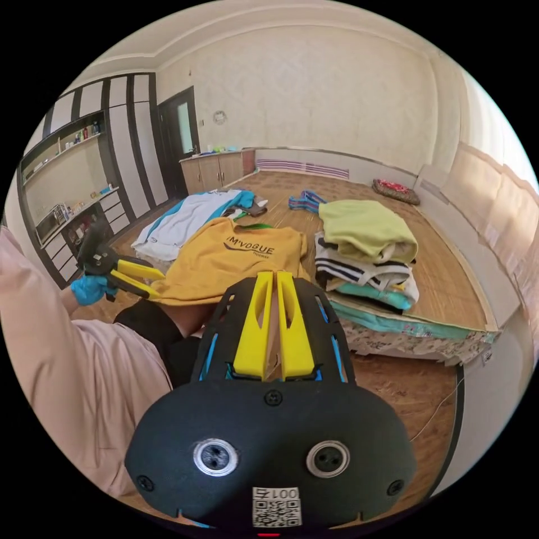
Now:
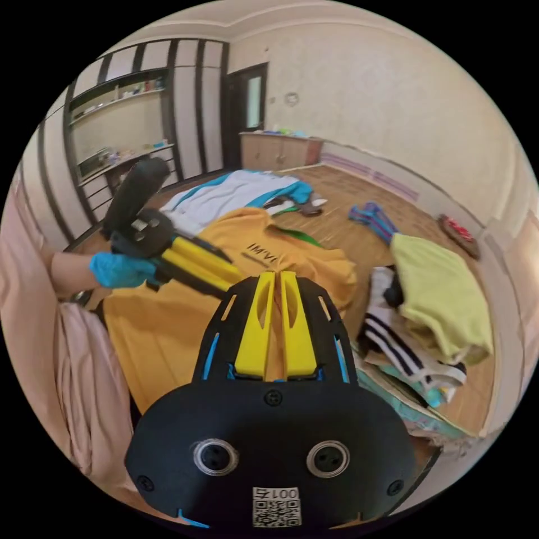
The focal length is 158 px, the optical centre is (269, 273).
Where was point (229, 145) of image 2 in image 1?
[170, 175]
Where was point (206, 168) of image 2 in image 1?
[154, 203]
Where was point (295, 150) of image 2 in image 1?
[232, 164]
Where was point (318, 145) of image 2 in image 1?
[251, 154]
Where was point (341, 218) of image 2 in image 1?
[283, 210]
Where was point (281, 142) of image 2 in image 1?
[218, 160]
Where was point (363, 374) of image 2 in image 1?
[332, 301]
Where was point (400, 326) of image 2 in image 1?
[336, 255]
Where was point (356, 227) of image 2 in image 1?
[296, 213]
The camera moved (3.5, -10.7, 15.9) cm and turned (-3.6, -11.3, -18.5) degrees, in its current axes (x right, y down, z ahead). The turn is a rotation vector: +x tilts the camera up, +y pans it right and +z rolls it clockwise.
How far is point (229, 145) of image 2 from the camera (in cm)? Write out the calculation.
In image 1: (170, 175)
Lens distortion: too large to triangulate
Depth ~ 268.2 cm
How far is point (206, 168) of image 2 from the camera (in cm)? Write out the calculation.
In image 1: (154, 203)
Lens distortion: too large to triangulate
Depth ~ 277.3 cm
